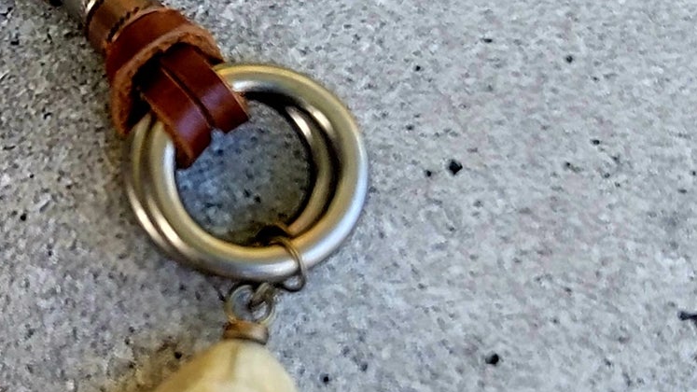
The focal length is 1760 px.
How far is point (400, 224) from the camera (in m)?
0.233
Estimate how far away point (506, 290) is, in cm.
23.1
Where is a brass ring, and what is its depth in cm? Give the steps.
Location: (314, 212)
Endpoints: (141, 226), (362, 148)
Size in the image = sqrt((362 - 141)^2 + (226 - 148)^2) = 234 px
True size ≈ 3.0 cm
Depth = focal length * true size / size in the image = 1760 * 3.0 / 234 = 22.6 cm
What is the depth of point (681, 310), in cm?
23.3
